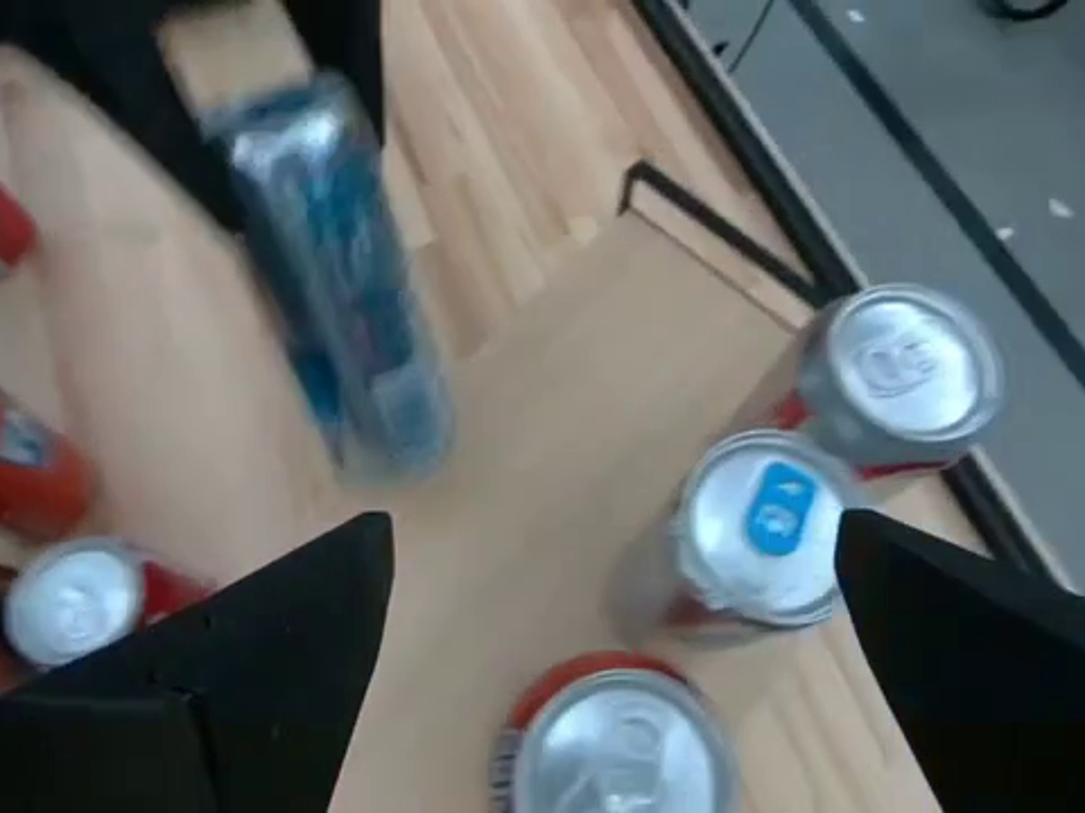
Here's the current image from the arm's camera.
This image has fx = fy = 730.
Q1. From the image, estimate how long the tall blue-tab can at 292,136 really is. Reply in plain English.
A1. It's about 0.136 m long.

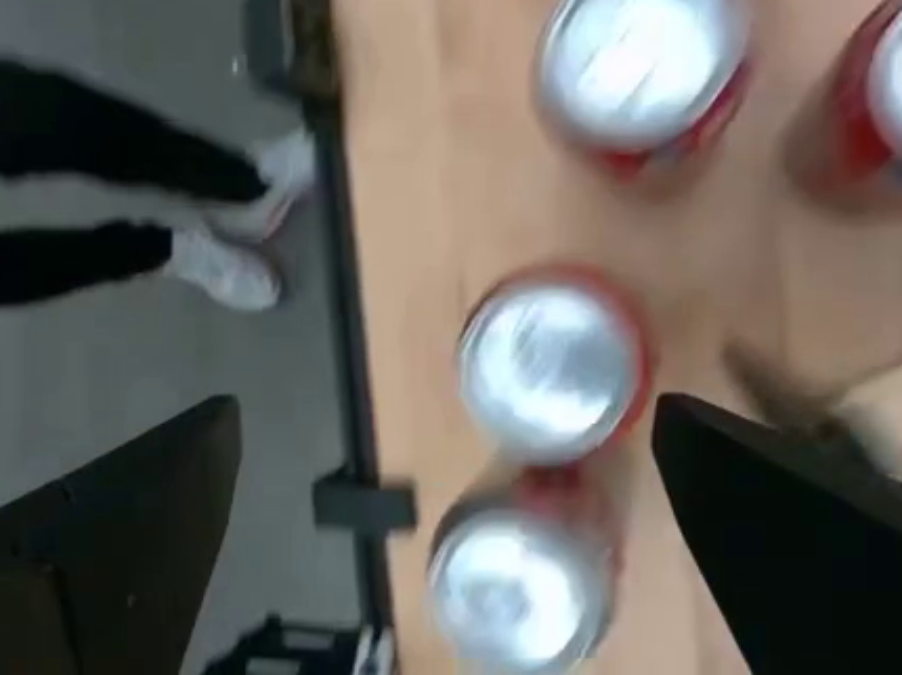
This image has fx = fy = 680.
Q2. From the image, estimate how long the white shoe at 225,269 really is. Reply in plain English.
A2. It's about 0.209 m long.

